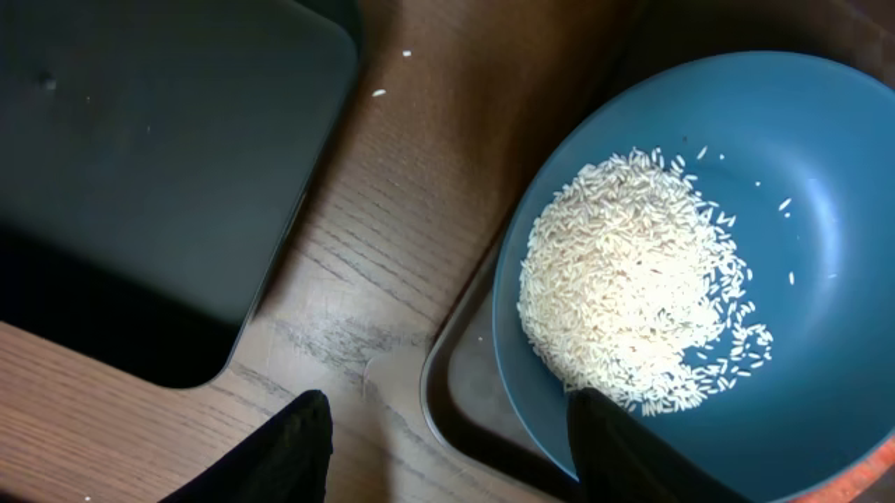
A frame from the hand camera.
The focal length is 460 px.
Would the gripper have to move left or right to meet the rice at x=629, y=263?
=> right
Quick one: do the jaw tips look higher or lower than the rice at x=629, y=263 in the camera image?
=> lower
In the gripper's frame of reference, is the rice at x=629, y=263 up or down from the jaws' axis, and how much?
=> down by 0.030 m
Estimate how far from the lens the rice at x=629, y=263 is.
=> 0.222 m
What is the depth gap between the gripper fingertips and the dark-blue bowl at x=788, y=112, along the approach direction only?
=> 0.131 m
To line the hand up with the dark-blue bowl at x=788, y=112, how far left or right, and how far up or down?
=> right by 0.146 m / up by 0.041 m
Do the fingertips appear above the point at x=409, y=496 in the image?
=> yes
